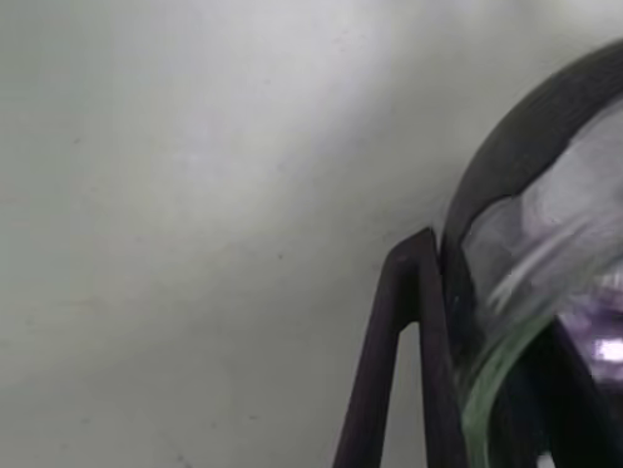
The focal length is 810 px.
In camera coordinates, point (159, 453) has a depth of 15.6 cm.
The estimated distance from point (89, 123) to point (367, 107) is 5.2 cm.
The segment joining point (159, 453) and point (151, 456) has a length of 0.2 cm.
From the lens, point (151, 456) is about 15.6 cm away.
From the viewpoint of this photo, point (94, 279) is 15.7 cm away.
